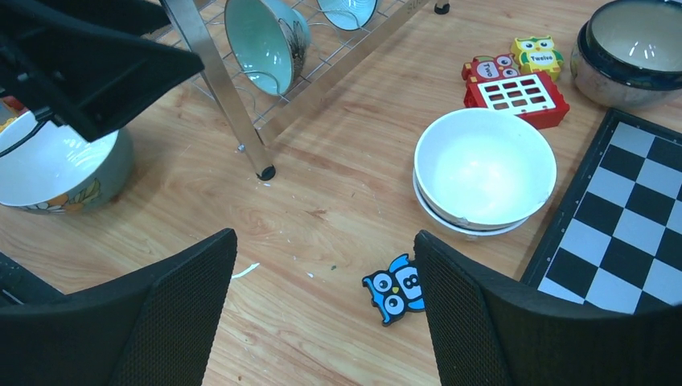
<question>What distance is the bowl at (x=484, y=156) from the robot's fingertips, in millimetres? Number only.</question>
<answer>247</answer>
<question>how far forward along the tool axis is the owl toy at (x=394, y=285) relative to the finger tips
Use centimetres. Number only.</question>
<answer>6.3</answer>
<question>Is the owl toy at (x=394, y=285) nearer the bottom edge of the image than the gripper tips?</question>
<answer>yes</answer>
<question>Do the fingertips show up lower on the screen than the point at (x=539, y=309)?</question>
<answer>no</answer>
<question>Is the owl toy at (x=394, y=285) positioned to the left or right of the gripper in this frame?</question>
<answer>right</answer>
